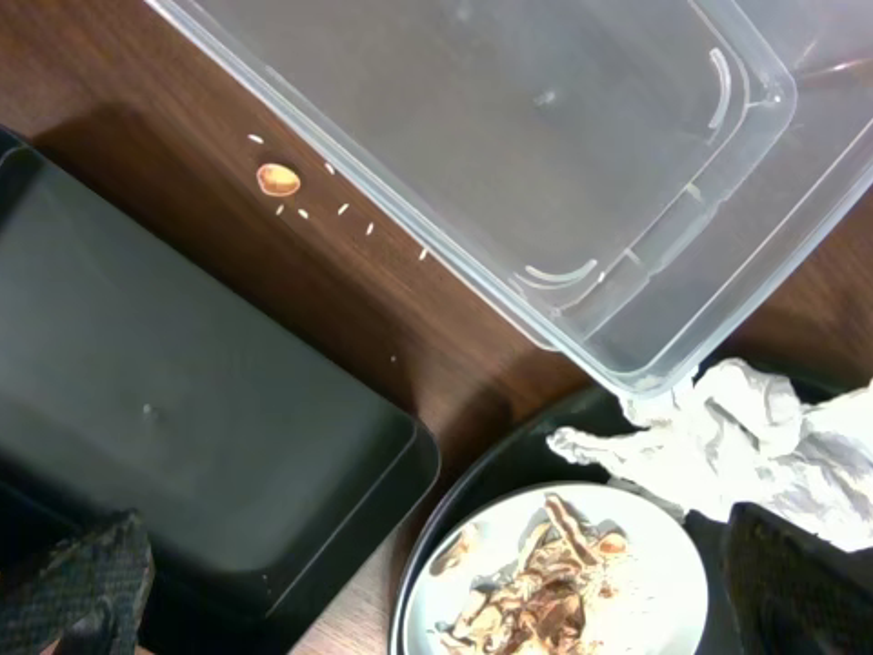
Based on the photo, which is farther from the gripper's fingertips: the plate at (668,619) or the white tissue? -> The plate
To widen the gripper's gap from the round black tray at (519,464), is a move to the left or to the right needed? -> Left
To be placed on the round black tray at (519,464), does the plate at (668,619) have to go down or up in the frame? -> Up
